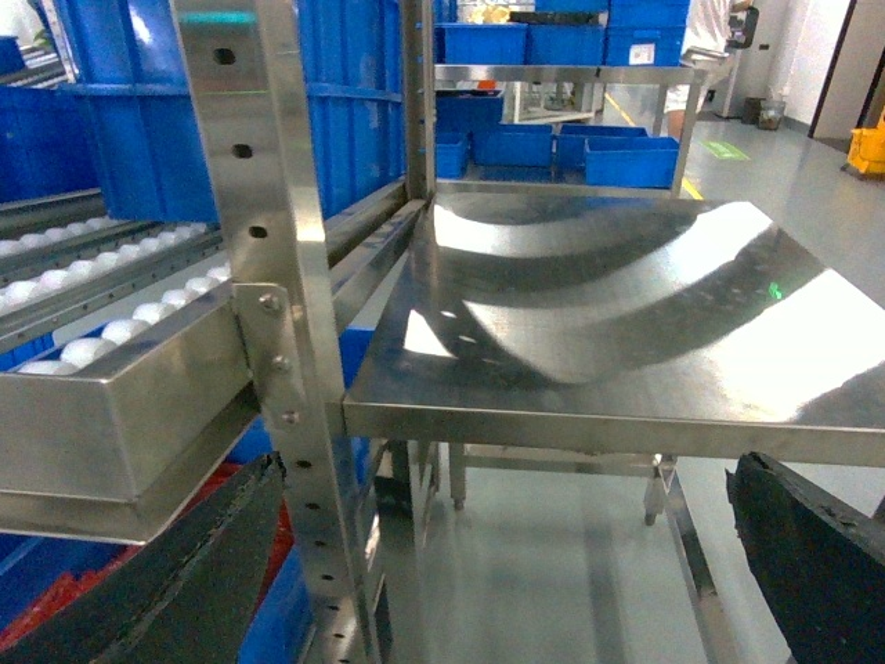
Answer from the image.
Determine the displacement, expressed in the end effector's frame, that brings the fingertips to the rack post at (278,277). Left by 12.4 cm, down by 7.2 cm, forward by 25.2 cm
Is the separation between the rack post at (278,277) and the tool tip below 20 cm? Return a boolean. False
